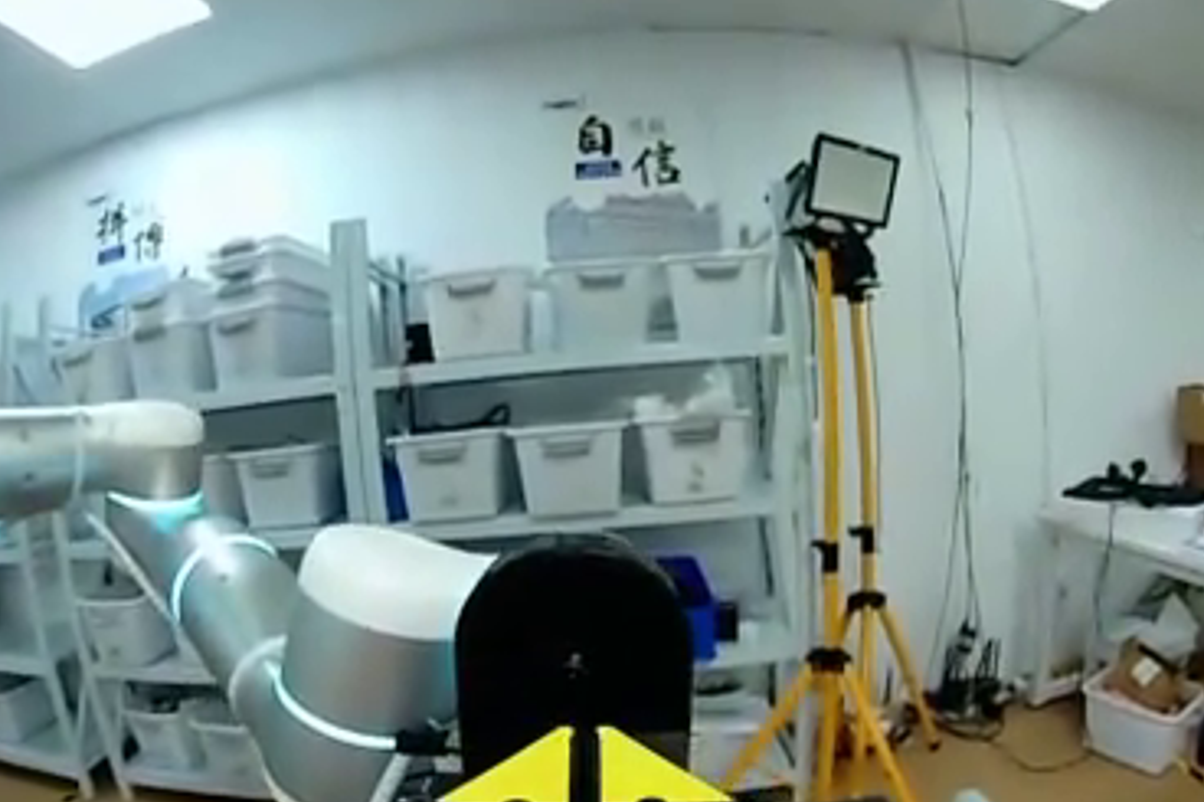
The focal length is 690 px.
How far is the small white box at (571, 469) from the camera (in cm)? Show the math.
Actual span ~ 24.4 cm
Endpoints: (521, 474), (619, 466)
Span in the image = sqrt((619 - 521)**2 + (474 - 466)**2) = 98 px
Distance from the camera = focal length * actual span / span in the image = 690 * 24.4 / 98 = 171.8 cm
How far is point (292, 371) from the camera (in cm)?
185.1
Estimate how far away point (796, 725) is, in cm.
192.6
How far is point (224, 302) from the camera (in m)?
1.756
